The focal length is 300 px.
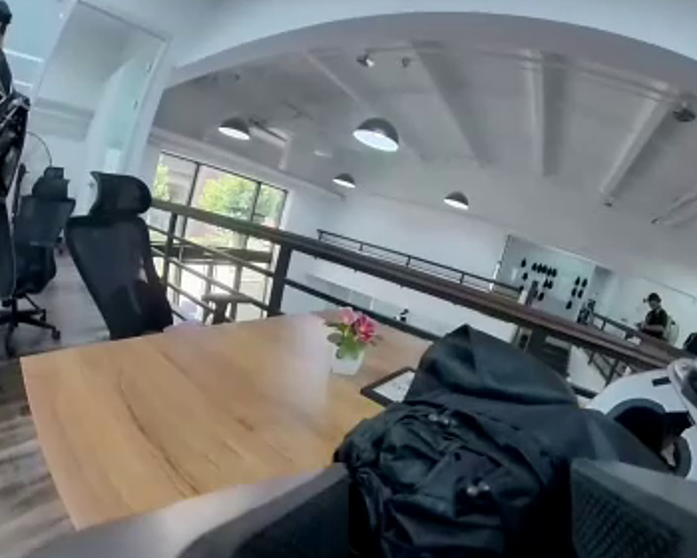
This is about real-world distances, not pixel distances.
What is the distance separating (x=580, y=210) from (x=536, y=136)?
1.668 metres

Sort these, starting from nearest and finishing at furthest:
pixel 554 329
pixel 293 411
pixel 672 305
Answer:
pixel 293 411 < pixel 554 329 < pixel 672 305

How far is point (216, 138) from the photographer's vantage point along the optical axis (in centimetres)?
544.7

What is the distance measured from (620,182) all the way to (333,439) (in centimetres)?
579.7

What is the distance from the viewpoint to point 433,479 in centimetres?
8.8

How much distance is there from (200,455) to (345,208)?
706.3cm

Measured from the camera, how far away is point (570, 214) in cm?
447.5

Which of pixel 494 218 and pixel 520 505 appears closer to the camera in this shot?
pixel 520 505

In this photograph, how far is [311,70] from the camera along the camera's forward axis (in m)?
4.415

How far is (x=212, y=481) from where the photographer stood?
326mm

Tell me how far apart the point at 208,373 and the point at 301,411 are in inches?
7.90

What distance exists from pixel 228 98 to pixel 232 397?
6.049 metres

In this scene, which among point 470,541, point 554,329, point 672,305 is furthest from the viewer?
point 672,305

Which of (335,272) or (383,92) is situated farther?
(335,272)

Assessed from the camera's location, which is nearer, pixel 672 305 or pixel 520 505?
pixel 520 505

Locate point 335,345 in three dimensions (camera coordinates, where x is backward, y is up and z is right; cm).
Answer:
(-64.6, -14.0, -3.1)

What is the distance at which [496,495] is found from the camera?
78mm

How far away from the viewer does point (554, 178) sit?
4.543 m

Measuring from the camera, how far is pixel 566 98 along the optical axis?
2.924m

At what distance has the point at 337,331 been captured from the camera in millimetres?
654

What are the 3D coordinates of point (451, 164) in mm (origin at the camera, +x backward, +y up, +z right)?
(-5652, 2345, 1903)

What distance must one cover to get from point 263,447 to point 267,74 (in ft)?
18.877

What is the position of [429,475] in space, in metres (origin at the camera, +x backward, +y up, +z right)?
(-0.089, -0.069, 0.024)
